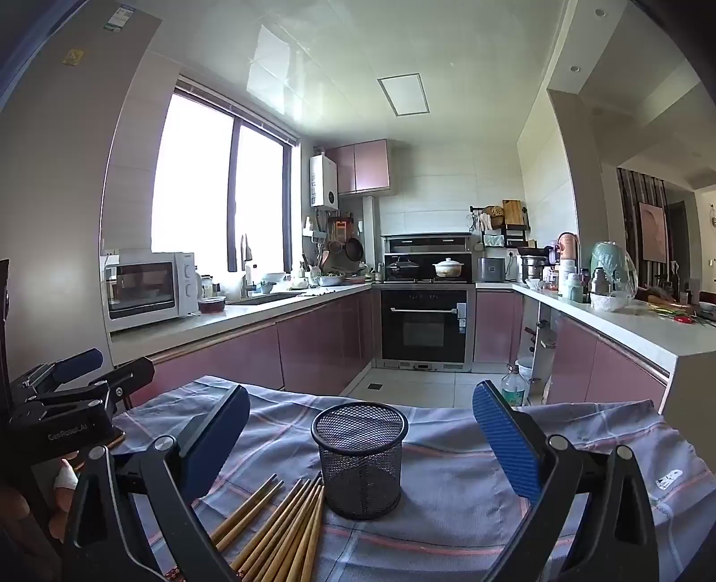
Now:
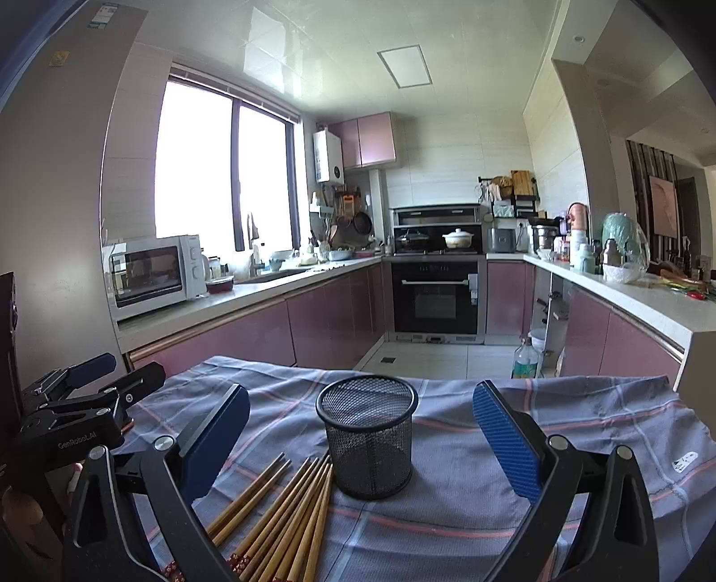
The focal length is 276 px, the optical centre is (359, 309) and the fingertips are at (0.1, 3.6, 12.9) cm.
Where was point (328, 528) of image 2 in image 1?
[321, 546]
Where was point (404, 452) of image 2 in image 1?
[393, 475]
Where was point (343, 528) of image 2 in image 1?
[335, 546]
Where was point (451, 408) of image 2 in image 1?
[439, 434]
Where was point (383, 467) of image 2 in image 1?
[374, 489]
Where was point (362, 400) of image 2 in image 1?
[354, 426]
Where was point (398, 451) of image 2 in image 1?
[387, 475]
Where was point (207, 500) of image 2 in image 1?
[202, 515]
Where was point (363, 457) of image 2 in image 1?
[355, 479]
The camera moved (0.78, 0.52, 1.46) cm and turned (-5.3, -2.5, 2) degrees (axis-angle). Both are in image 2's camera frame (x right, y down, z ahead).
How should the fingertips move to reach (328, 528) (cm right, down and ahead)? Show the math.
Match in image 1: (321, 546)
Lens distortion: too large to triangulate
Depth ~ 18.4 cm
Right of the camera ~ -2.7 cm
Down from the camera ~ 19.2 cm
From the fingertips = (right, down, depth) - fingertips = (-2.7, 19.2, 18.4) - (0.1, 3.6, 12.9) = (-2.8, 15.6, 5.5) cm
Between the fingers? no
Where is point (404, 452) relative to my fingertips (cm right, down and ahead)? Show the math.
Match in image 1: (393, 475)
Lens distortion: too large to triangulate
Depth ~ 22.2 cm
Right of the camera ~ 4.0 cm
Down from the camera ~ 12.8 cm
From the fingertips = (right, down, depth) - fingertips = (4.0, 12.8, 22.2) - (0.1, 3.6, 12.9) = (3.9, 9.2, 9.3) cm
Between the fingers? no
